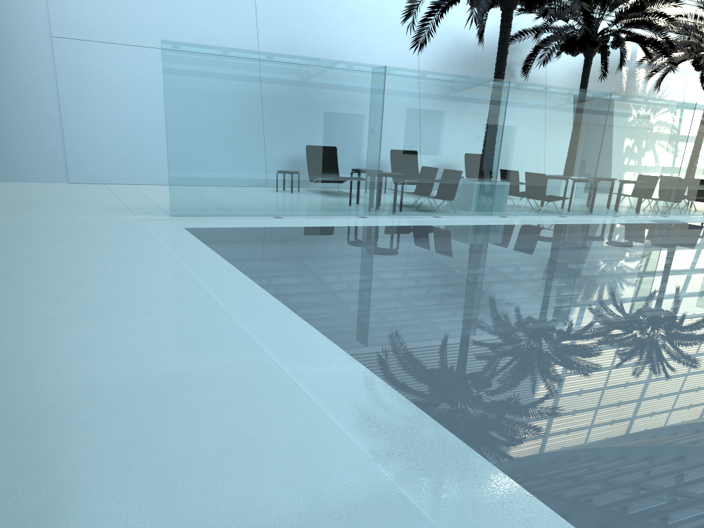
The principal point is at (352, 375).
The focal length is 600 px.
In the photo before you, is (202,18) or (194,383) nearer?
(194,383)

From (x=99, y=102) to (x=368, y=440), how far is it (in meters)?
14.8

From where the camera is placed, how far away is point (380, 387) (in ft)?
12.4

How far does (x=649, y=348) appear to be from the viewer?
4.87 metres

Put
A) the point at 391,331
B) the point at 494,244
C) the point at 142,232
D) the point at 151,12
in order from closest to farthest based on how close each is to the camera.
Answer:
1. the point at 391,331
2. the point at 142,232
3. the point at 494,244
4. the point at 151,12

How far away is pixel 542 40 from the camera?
17.5 m

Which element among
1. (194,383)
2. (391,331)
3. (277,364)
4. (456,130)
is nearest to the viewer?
(194,383)

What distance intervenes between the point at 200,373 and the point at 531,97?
1139cm

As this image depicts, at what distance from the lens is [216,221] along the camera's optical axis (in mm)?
10089

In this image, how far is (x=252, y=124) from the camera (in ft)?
33.5

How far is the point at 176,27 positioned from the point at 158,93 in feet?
5.65

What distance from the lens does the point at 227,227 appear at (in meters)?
9.67

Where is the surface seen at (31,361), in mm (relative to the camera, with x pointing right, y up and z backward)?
(-2007, 85, -3750)

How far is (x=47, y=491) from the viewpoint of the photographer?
96.5 inches

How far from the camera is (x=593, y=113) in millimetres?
13217

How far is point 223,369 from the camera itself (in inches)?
150

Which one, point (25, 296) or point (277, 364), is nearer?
point (277, 364)

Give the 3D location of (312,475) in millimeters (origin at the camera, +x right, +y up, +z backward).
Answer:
(-177, -447, -2682)

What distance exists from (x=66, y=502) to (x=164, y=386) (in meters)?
1.21

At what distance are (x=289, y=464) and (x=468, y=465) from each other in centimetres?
87

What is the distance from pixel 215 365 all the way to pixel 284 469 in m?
1.38

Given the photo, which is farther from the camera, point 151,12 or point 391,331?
point 151,12

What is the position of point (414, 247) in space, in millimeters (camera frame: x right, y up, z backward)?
(915, 1877, -8811)
